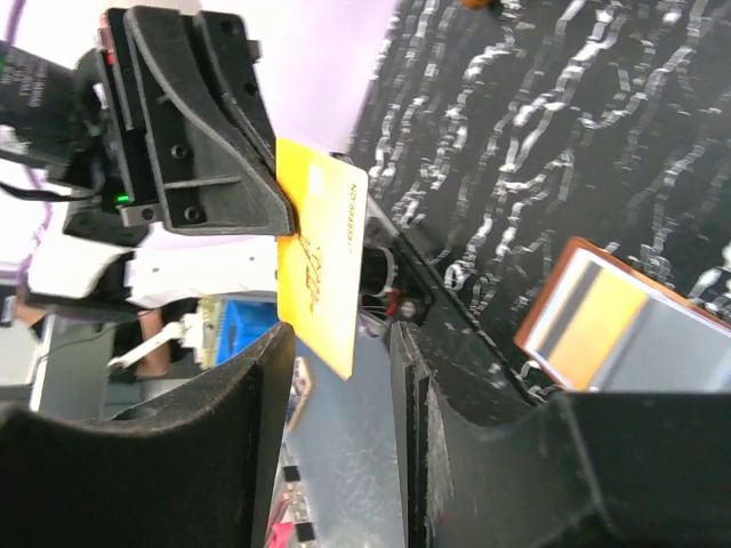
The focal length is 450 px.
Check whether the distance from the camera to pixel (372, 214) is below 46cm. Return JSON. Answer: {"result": false}
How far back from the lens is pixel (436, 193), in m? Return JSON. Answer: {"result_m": 0.52}
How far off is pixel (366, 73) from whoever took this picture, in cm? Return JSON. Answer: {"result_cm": 71}
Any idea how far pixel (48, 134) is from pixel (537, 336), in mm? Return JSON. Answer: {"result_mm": 358}
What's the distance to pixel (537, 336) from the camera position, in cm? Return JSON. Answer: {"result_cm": 36}
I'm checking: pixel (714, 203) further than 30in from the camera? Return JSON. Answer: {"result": false}
